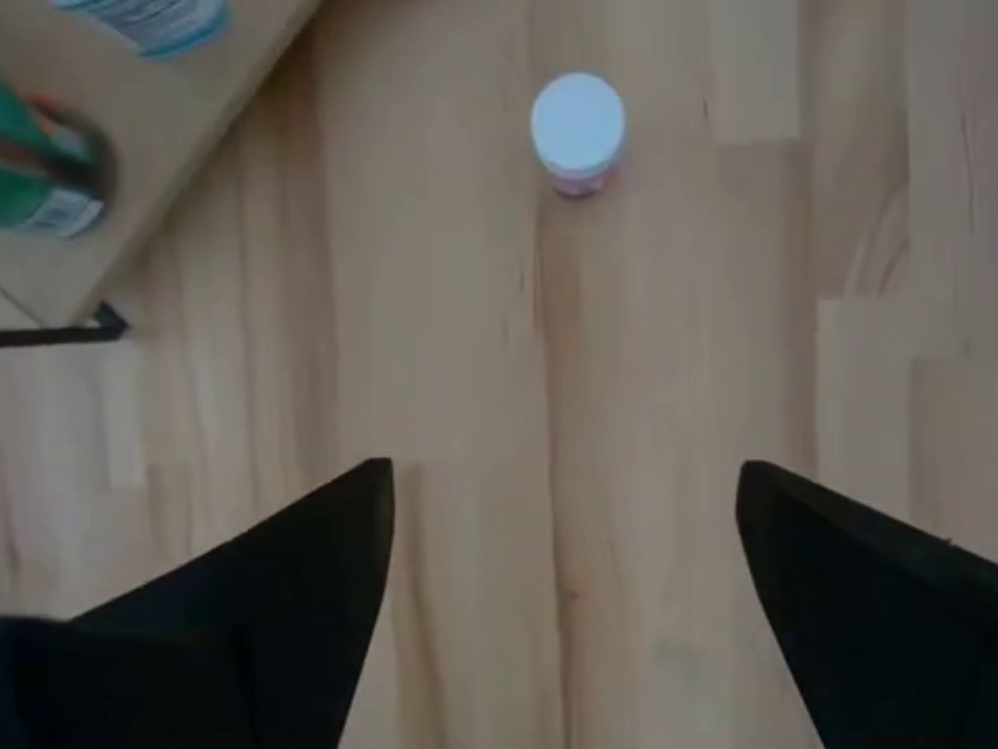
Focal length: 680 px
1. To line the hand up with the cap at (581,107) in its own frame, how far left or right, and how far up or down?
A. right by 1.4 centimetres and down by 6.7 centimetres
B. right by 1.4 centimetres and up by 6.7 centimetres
B. right by 1.4 centimetres and up by 6.7 centimetres
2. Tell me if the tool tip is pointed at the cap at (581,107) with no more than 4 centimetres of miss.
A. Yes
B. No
B. No
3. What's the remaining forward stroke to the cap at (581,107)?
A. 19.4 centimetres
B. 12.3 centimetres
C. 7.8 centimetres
A. 19.4 centimetres
